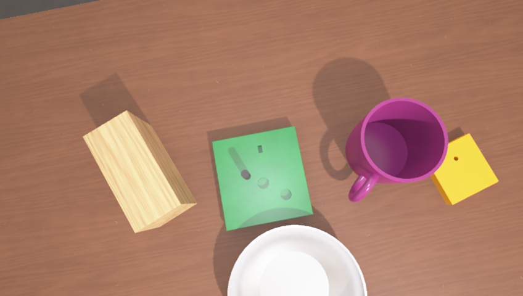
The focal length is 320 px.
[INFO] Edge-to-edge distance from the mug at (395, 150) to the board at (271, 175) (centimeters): 4.6
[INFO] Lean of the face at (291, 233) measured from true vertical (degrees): 43
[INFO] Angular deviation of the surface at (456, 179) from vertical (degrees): 90
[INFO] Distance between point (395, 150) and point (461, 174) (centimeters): 8.4
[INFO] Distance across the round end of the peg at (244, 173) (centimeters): 1.0
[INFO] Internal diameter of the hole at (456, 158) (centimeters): 0.6
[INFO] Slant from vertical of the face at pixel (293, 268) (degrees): 90
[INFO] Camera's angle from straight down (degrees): 9
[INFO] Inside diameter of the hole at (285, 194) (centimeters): 1.4
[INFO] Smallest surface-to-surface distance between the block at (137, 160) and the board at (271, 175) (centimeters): 3.5
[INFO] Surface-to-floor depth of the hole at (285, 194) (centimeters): 0.6
